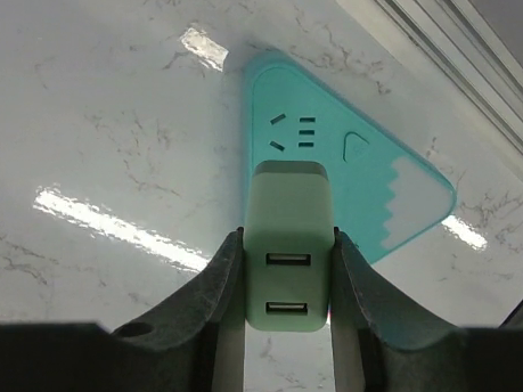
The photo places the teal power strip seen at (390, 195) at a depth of 23.8 centimeters.
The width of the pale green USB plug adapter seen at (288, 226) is 2.5 centimeters.
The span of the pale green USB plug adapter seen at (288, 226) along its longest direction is 5.5 centimeters.
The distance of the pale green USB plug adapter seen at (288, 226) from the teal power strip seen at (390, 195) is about 12.2 centimeters.
